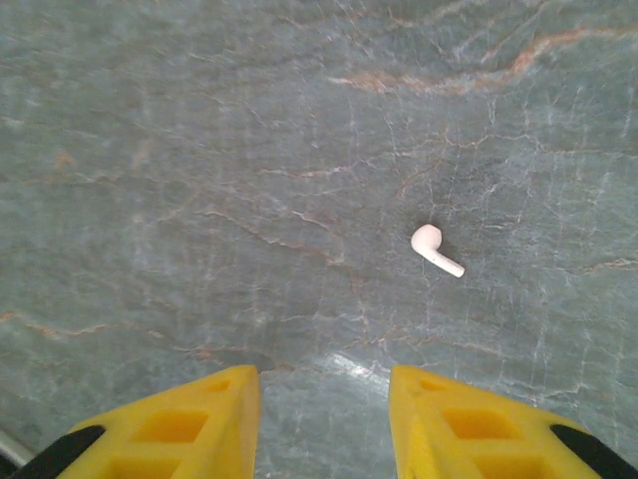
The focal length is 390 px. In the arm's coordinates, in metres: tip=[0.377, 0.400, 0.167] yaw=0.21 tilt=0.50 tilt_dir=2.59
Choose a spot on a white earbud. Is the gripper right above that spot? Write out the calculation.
White earbud: pixel (426, 239)
Where the gripper would land: (412, 273)
Gap right in the picture: about 0.008 m
Gap up in the picture: about 0.021 m
Picture right, in the arm's axes = (cos(yaw), sin(yaw)) = (cos(0.21), sin(0.21)) = (0.978, 0.208)
Picture up, in the arm's axes = (-sin(yaw), cos(yaw)) = (-0.208, 0.978)
Move = gap right * picture right + gap up * picture up = 0.008 * (0.978, 0.208) + 0.021 * (-0.208, 0.978) = (0.003, 0.022) m
Target = tip + move = (0.377, 0.400) + (0.003, 0.022) = (0.380, 0.422) m
Distance to move = sqrt(0.003^2 + 0.022^2) = 0.022 m
Lined up (within 0.02 m)? 0.022 >= 0.02, so no
